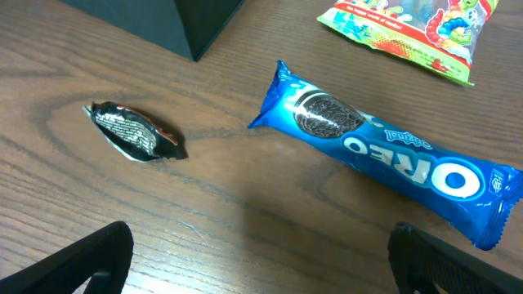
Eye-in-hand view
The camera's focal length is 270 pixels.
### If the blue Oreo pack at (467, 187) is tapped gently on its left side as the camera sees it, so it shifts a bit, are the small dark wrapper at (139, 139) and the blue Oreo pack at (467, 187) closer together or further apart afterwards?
further apart

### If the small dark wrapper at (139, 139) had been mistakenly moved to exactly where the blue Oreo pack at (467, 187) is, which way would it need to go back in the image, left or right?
left

